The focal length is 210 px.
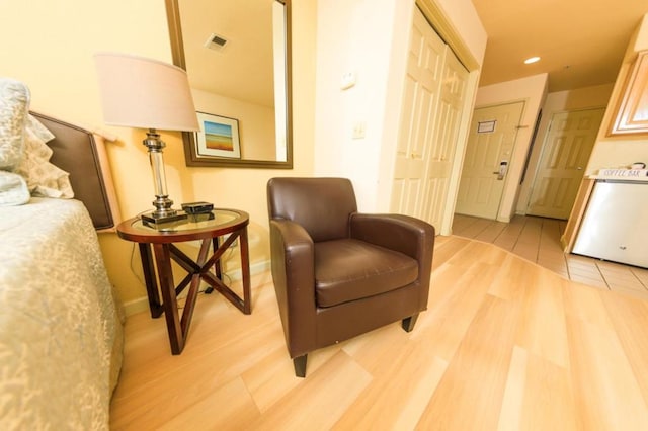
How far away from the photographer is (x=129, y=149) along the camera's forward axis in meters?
1.02

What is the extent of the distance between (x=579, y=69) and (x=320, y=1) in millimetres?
3736

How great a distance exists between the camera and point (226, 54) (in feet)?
4.02

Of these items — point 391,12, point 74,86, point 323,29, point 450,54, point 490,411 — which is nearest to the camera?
point 490,411

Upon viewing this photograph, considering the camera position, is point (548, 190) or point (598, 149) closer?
point (598, 149)

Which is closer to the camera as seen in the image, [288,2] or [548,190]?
[288,2]

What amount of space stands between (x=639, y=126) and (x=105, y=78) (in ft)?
12.8

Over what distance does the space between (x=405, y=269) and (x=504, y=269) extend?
1477 millimetres

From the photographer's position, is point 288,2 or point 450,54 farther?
point 450,54

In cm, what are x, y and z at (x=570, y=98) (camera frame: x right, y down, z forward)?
(413, -196, 350)

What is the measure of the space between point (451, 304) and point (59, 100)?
2200mm

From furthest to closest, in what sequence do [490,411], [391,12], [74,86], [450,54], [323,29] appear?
[450,54] → [323,29] → [391,12] → [74,86] → [490,411]

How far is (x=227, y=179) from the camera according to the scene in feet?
4.40

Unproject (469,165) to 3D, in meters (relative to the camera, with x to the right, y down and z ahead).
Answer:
(2.54, -0.88, 3.66)

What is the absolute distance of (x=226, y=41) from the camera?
1.21 m

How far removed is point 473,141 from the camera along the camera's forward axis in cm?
358

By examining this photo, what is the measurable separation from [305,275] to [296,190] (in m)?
0.64

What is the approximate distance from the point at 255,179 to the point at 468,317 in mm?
1568

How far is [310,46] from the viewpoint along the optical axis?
1532mm

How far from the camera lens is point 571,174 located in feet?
11.8

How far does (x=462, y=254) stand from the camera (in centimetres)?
206

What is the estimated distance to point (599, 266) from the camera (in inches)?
76.2

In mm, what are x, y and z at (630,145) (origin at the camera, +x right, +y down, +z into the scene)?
(3020, -694, 2062)
